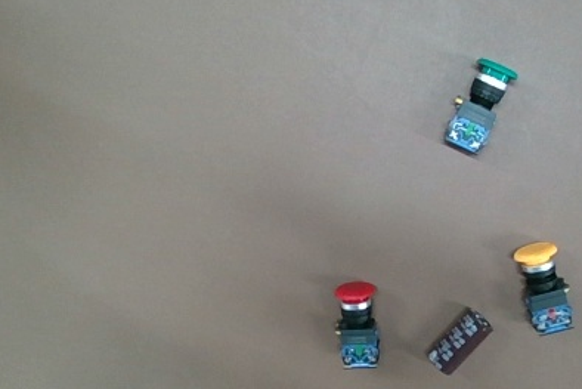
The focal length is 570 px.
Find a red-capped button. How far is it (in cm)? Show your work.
Pixel: (358, 290)
Opposite edges: (334, 292), (374, 292)
Size in pixels = 374 - 334 = 40 px
Actual size: about 3.7 cm
Distance = focal length * actual size / size in pixels = 570 * 3.7 / 40 = 52.7 cm
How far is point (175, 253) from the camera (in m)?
0.568
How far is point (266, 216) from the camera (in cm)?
55.3
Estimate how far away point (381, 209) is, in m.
0.542
